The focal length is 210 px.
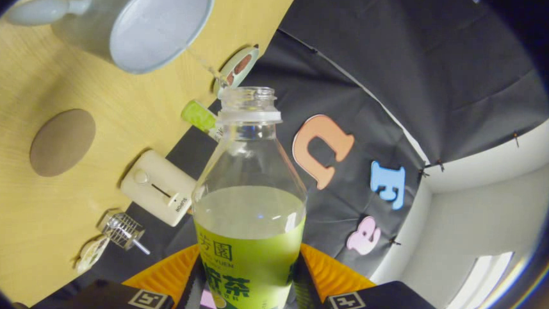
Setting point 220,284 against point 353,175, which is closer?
point 220,284

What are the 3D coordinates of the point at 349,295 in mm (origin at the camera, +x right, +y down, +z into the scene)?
(35, 68, 63)

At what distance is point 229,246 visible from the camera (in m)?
0.084

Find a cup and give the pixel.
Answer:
[138,19]

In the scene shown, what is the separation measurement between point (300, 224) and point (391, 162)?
1.235 m

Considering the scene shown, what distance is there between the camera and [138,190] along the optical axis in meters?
0.371

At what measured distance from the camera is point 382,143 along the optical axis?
1092mm

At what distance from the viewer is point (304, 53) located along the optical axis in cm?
91.2

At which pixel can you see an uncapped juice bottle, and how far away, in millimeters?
[249,227], 84 millimeters

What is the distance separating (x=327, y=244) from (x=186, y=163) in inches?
30.70

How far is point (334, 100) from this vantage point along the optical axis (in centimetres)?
94.5

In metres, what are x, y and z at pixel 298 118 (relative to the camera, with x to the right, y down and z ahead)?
(0.103, -0.174, 0.870)

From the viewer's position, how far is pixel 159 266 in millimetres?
86

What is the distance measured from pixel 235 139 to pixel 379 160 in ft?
3.789

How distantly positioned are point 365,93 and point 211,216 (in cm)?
119.2

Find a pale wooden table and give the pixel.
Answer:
[4,208]

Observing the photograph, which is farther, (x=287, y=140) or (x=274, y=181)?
(x=287, y=140)

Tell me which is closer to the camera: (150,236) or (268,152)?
(268,152)

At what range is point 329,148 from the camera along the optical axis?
934 mm

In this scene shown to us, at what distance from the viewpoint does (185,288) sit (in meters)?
0.071
